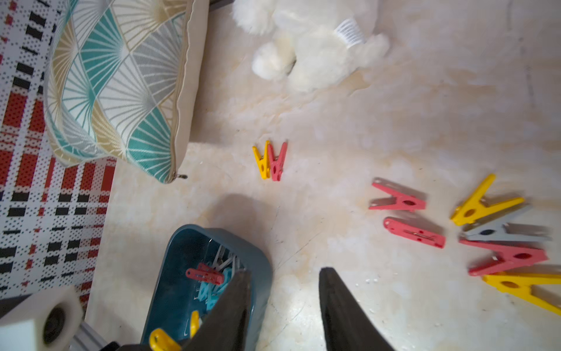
Starting from the middle of the photo, should the arm slide left or right to avoid the patterned pillow seen at (119, 48)?

right

Would pushing the white plush toy to the left, as seen from the camera, move it toward the yellow clothespin seen at (472, 211)?

no

Which side of the image is free of the yellow clothespin seen at (472, 211), right or left?

left

